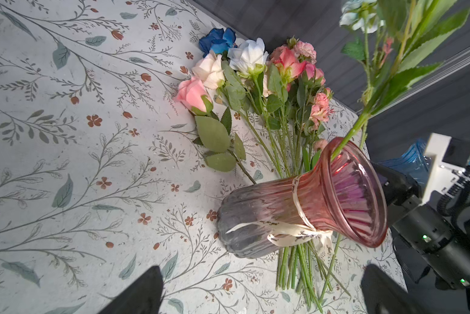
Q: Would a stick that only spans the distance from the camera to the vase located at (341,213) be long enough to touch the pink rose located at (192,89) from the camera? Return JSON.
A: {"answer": "no"}
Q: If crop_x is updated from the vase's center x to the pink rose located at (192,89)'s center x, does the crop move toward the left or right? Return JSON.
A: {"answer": "left"}
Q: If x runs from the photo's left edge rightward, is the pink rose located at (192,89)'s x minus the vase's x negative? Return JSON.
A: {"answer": "yes"}
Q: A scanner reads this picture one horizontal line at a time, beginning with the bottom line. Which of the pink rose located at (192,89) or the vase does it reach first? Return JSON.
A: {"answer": "the vase"}
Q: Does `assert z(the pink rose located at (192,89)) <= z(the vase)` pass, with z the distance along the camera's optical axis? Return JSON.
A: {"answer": "no"}
